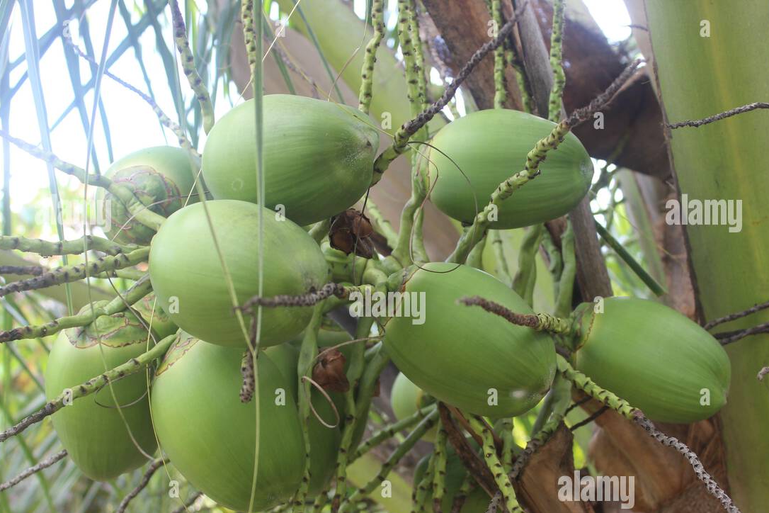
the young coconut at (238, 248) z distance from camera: 1.34 m
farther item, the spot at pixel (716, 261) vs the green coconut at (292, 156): the spot at pixel (716, 261)
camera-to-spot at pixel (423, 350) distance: 1.48 m
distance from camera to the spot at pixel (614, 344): 1.60 m
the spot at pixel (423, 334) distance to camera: 1.48 m
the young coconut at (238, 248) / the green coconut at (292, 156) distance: 0.18 m
